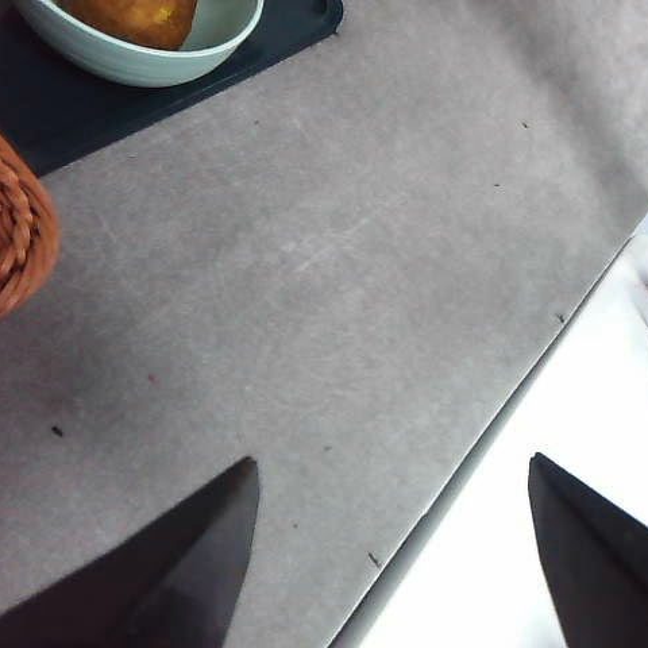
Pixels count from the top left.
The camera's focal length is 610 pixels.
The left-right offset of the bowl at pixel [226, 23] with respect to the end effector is 0.090 m left.
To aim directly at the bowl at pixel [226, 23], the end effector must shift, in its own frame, up.
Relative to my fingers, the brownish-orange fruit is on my left.
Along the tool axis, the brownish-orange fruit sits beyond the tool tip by 0.219 m.
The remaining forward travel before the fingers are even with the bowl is 0.252 m.
